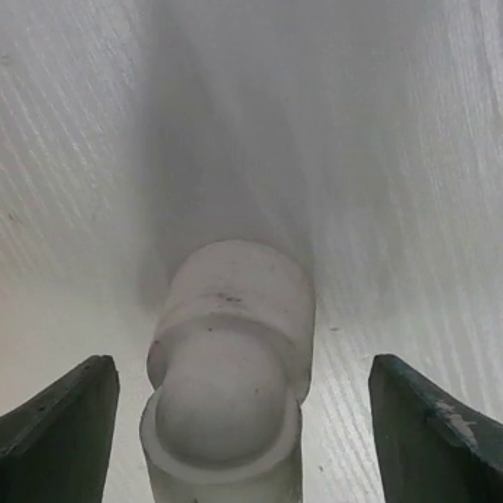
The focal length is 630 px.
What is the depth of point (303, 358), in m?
0.135
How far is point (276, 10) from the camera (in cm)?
12.0
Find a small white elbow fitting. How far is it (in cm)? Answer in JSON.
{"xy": [229, 357], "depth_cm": 12.2}
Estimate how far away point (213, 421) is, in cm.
11.7
